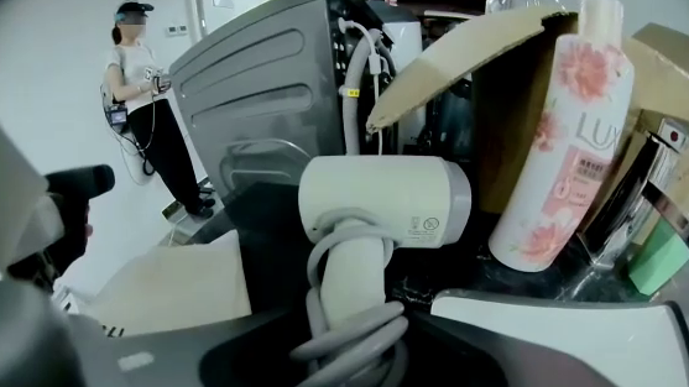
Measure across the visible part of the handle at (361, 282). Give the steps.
True span ≈ 3.1 cm
Endpoints: (322, 282), (384, 282)
Span in pixels = 384 - 322 = 62 px
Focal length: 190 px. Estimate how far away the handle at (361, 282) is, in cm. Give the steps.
Depth = focal length * true span / span in pixels = 190 * 3.1 / 62 = 9.5 cm
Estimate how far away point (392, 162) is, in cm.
11.6
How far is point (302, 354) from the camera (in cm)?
6.7
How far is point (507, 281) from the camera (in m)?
0.129
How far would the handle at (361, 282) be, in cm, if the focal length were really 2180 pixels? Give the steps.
Depth = focal length * true span / span in pixels = 2180 * 3.1 / 62 = 109.0 cm
